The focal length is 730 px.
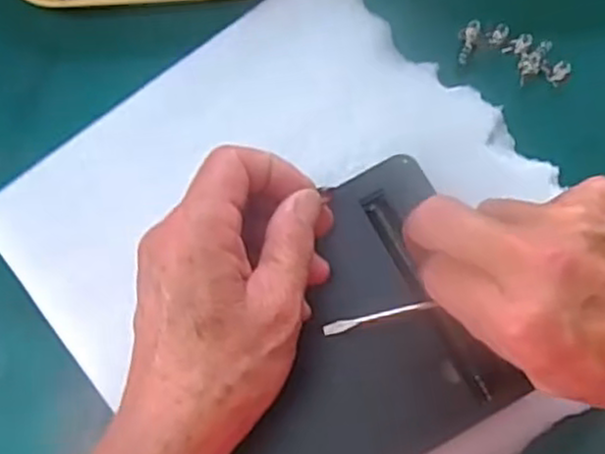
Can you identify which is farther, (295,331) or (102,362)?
(102,362)

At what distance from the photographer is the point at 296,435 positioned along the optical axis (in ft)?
1.06

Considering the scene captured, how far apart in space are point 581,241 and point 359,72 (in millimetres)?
153

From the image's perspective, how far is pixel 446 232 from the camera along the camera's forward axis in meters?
0.27

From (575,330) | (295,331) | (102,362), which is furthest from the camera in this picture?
(102,362)

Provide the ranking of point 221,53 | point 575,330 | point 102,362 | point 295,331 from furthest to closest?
1. point 221,53
2. point 102,362
3. point 295,331
4. point 575,330

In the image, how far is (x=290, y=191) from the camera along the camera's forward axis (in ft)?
0.97

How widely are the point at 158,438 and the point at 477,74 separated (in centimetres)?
23.1

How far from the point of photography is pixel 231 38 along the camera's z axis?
1.165ft

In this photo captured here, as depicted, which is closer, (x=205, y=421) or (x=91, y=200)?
(x=205, y=421)

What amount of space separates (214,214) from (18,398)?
0.453ft

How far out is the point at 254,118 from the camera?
34.6 centimetres

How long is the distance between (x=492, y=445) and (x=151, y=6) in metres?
0.26

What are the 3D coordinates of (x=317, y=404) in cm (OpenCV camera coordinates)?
(0.7, 7.7, 32.9)

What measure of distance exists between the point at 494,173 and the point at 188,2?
0.18m

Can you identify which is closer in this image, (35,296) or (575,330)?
(575,330)

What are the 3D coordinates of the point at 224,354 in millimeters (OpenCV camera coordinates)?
(-27, 43, 254)

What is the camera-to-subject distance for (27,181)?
0.33 m

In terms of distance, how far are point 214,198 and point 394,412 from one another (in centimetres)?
13.9

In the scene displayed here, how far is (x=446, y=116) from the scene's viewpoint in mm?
349

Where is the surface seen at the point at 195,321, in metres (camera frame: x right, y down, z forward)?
(-0.036, 0.032, 0.253)

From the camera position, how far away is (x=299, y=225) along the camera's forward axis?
11.37 inches

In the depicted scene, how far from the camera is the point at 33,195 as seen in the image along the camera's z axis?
13.03 inches
